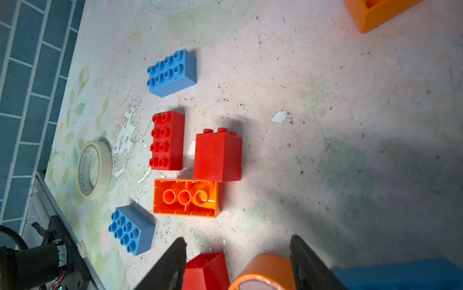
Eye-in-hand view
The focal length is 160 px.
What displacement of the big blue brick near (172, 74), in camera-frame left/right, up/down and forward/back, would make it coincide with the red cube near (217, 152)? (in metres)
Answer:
0.059 meters to the right; 0.085 meters down; 0.056 meters back
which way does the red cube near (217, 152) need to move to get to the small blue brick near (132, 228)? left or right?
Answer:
left
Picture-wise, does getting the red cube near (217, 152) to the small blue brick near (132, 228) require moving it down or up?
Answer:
down
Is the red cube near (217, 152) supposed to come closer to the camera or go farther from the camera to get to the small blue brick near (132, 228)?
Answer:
farther
